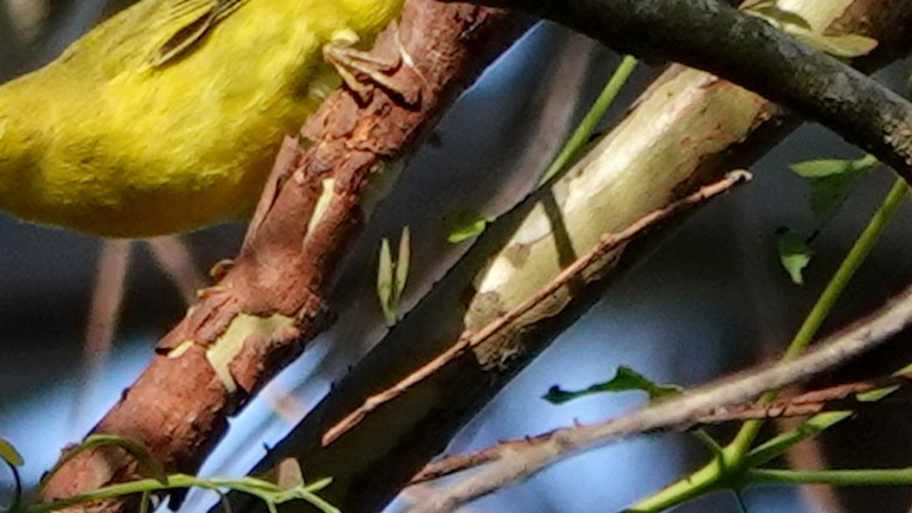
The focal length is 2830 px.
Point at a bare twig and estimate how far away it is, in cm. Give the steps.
Position in the image: (538, 295)
Edge pixels: (321, 440), (743, 172)
Size in the image = √((743 − 321)² + (440 − 172)²) = 500 px
Physical size ≈ 8.8 cm
Distance from the camera = focal length × physical size / size in the image = 2830 × 8.8 / 500 = 49.8 cm
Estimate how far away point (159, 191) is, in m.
0.66
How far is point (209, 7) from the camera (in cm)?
67.3
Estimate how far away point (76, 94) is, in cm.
67.5
